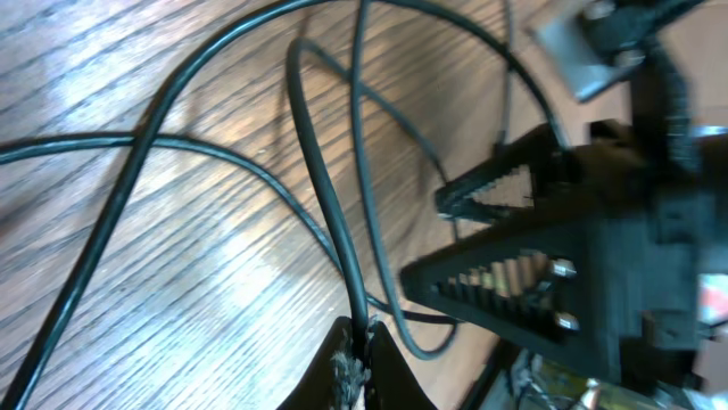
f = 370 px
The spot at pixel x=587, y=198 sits 5 in from the camera.
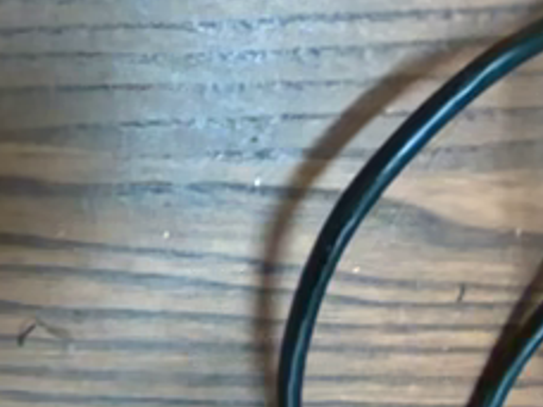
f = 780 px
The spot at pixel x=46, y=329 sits 5 in from the camera.
